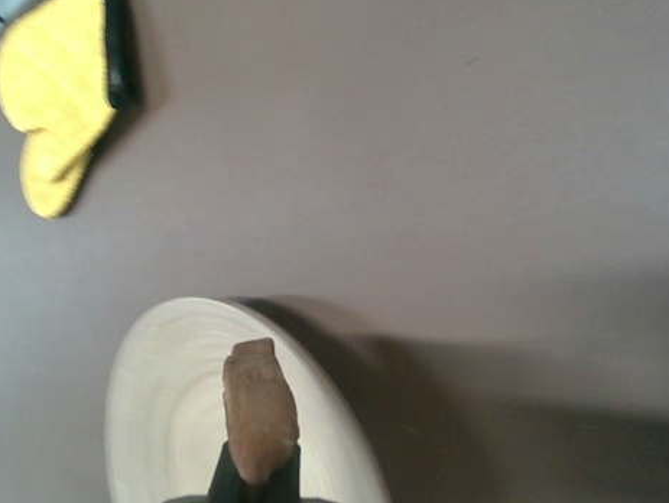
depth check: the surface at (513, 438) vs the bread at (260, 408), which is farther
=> surface at (513, 438)
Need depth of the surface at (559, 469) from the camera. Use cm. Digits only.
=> 26.7
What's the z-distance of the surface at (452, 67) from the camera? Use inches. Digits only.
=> 11.6
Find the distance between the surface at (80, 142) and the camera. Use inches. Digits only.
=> 19.7
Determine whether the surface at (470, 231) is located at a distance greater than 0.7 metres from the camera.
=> nope
